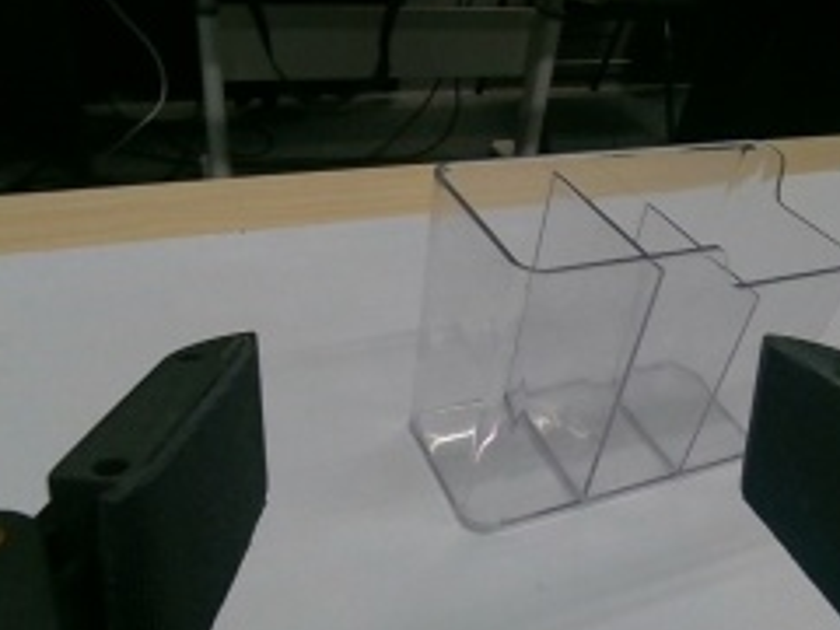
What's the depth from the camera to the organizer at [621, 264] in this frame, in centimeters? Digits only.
20
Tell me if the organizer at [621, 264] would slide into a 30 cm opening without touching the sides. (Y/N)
Y.
